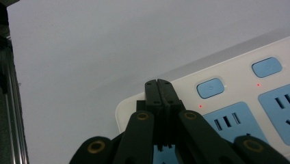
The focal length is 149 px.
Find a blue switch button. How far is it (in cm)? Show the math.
Position in the image: (210, 88)
Edges: (198, 92), (222, 83)
Span in the image = √((222 − 198)² + (92 − 83)²) = 26 px
True span ≈ 1.8 cm
Distance = focal length × true span ÷ span in the image = 149 × 1.8 ÷ 26 = 10.3 cm
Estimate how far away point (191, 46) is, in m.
0.150
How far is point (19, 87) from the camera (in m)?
0.172
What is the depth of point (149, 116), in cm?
7.1
